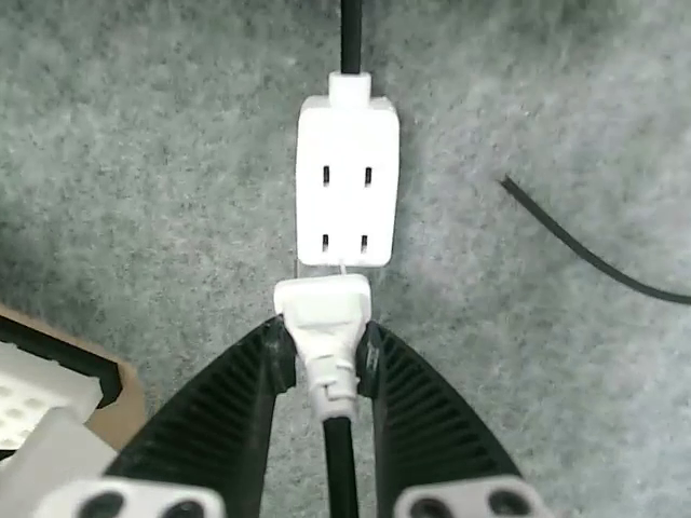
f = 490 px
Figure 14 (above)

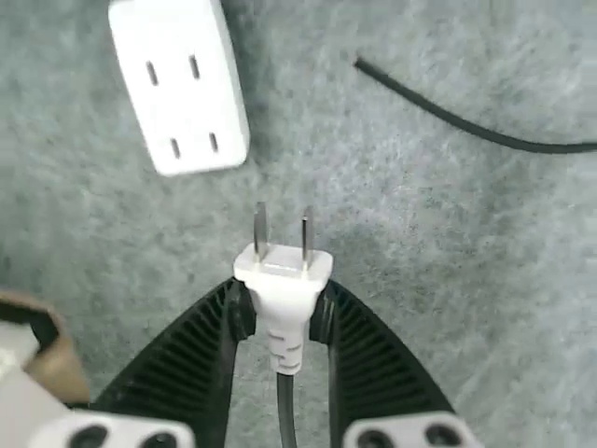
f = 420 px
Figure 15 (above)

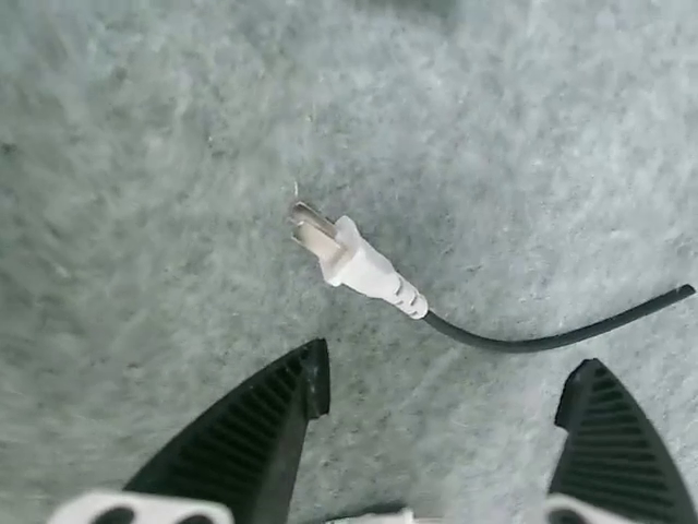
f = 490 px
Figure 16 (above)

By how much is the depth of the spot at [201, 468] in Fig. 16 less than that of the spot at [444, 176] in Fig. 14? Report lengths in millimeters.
80mm

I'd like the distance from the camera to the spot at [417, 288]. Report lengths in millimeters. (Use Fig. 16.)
176mm

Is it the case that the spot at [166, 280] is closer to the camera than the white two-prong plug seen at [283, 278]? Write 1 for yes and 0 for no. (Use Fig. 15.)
0

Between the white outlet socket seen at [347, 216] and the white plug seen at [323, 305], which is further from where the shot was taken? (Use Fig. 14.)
the white outlet socket

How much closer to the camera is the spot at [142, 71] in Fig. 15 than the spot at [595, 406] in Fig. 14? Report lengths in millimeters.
89mm

